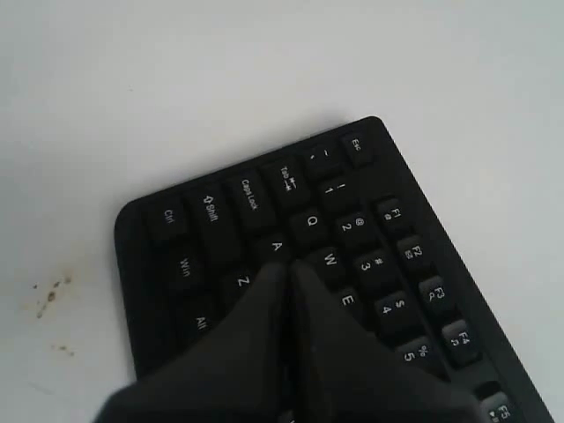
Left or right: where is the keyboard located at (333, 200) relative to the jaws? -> Right for the keyboard located at (333, 200).
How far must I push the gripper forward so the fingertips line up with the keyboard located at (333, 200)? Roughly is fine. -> The keyboard located at (333, 200): 8 centimetres.
